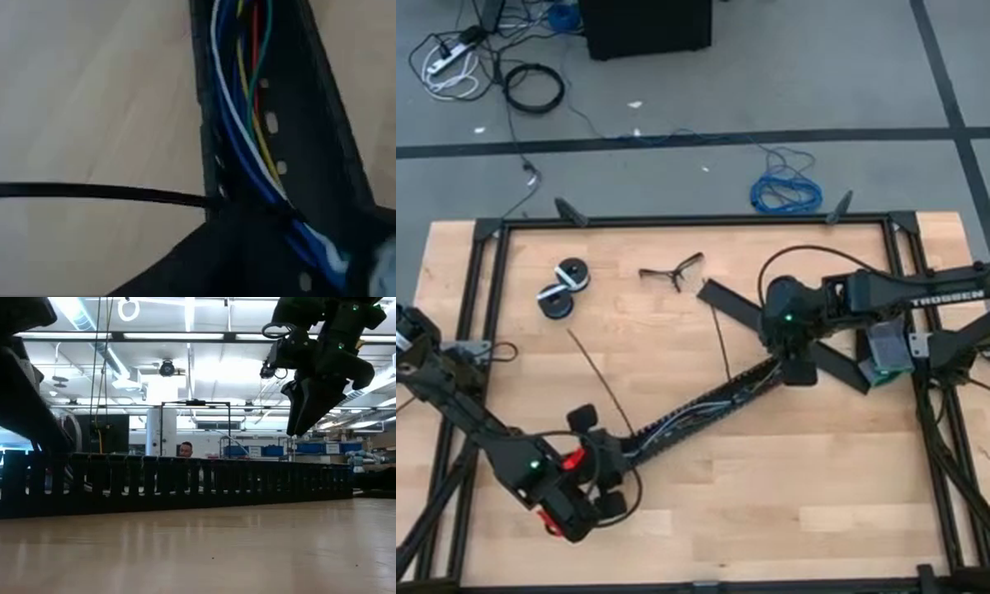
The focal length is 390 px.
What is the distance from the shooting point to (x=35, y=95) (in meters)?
0.248

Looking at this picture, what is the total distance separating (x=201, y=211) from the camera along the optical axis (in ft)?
0.567

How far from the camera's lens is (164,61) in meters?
0.229

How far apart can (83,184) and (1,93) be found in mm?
100

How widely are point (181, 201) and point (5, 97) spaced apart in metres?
0.143

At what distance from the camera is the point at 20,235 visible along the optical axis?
199 mm

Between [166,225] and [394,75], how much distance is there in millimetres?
127

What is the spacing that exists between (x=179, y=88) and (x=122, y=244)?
0.086 metres

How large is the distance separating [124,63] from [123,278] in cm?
12.6

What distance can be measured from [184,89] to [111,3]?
10.1 centimetres

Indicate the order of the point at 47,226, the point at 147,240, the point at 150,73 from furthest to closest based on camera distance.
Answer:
the point at 150,73 → the point at 47,226 → the point at 147,240

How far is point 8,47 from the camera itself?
281 mm

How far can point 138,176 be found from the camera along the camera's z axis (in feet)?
0.635

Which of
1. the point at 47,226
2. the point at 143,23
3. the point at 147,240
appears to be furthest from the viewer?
the point at 143,23

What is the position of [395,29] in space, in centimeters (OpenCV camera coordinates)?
(10.2, -6.2, 18.8)

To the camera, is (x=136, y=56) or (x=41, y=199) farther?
(x=136, y=56)

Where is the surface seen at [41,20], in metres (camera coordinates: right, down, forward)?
(-0.105, -0.087, 0.286)

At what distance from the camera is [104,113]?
222mm

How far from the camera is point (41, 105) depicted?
0.793ft

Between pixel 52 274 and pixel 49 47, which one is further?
pixel 49 47

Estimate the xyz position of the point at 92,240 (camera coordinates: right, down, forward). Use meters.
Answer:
(-0.046, 0.042, 0.184)

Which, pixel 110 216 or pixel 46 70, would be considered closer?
pixel 110 216

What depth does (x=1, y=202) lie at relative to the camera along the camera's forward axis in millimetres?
213
